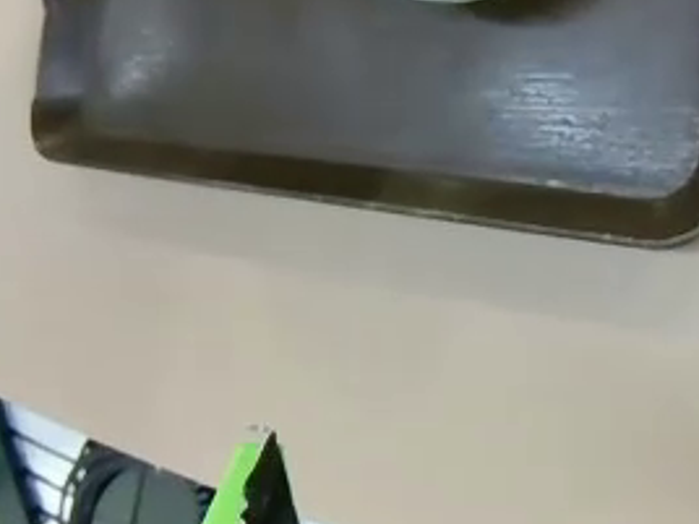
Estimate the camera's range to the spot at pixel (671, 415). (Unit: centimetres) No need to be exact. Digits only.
37
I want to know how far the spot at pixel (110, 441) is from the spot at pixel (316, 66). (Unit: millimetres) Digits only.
250
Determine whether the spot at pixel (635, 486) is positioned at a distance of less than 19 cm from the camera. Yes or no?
No.
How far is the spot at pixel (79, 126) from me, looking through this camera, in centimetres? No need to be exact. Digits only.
53
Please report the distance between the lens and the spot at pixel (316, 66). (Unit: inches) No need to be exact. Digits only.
18
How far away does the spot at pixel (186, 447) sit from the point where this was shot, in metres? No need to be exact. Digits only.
0.51
